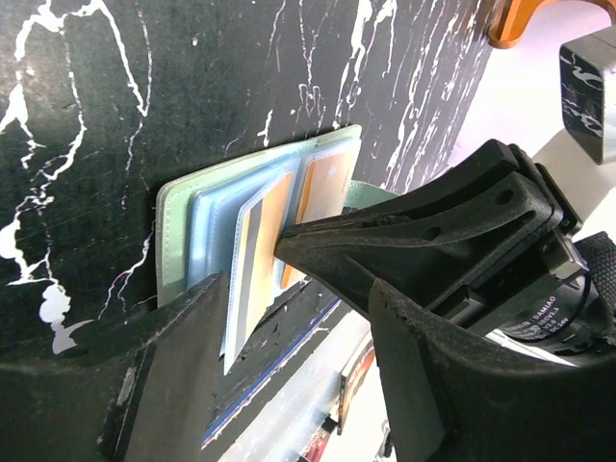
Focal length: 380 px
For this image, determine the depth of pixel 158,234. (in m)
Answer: 0.126 m
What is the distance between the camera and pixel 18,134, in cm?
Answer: 8.2 cm
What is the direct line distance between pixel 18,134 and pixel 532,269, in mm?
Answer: 183 mm
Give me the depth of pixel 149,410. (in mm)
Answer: 73 mm
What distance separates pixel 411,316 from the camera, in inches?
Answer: 3.9 in
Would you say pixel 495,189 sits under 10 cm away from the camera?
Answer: no
